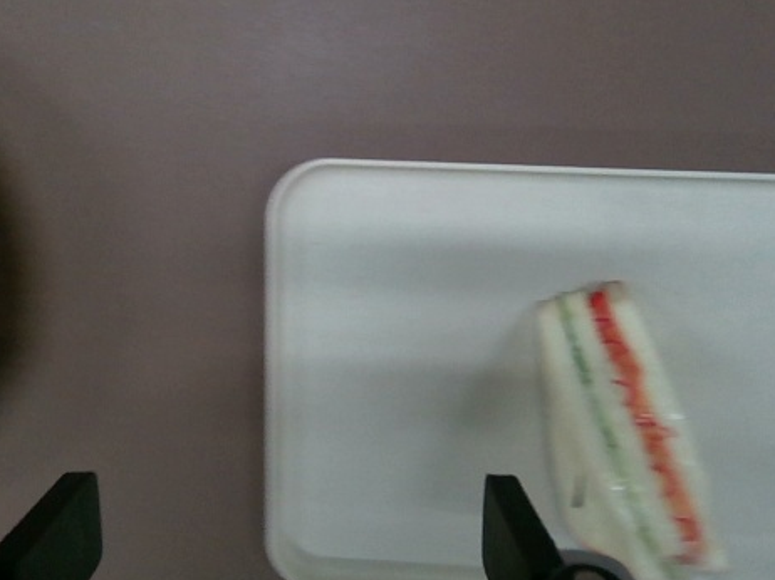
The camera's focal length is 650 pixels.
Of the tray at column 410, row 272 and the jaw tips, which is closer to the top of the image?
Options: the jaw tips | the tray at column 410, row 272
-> the tray at column 410, row 272
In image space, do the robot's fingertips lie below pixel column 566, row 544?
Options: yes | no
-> no
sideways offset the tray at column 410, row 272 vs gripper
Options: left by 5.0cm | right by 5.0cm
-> right by 5.0cm
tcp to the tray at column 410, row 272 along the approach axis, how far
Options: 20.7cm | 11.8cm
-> 20.7cm
